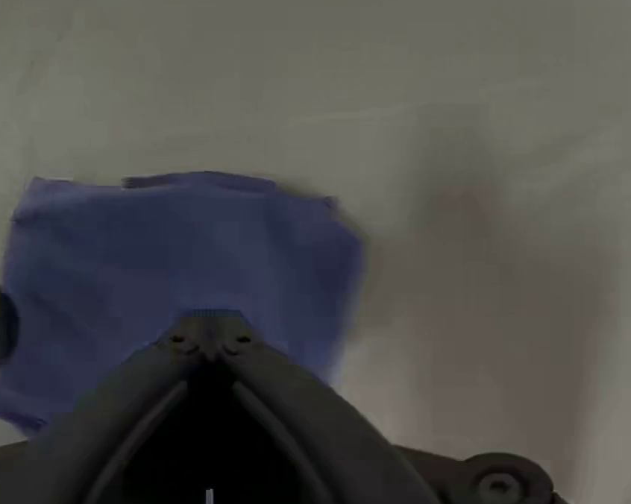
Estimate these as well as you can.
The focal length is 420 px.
Q1. Compute the depth of point (x=435, y=106) in camera coordinates. Don't use digits.
A1. twenty-six centimetres

Q2. the depth at point (x=149, y=86)? Don't use digits.
A2. thirty-two centimetres

Q3. Which sits further from the lens, point (x=282, y=92) or point (x=149, y=293)?
A3. point (x=282, y=92)

Q4. Point (x=488, y=150) to point (x=149, y=293), how far? Don't use digits.
A4. twenty-two centimetres

Q5. Point (x=149, y=86) to point (x=282, y=92), how far? Don't use digits.
A5. twelve centimetres

Q6. Tell me the distance between the camera and point (x=373, y=341). Don't use digits.
A6. twenty-two centimetres

Q7. From the camera, how far is point (x=406, y=175)? Don't use digits.
A7. twenty-five centimetres

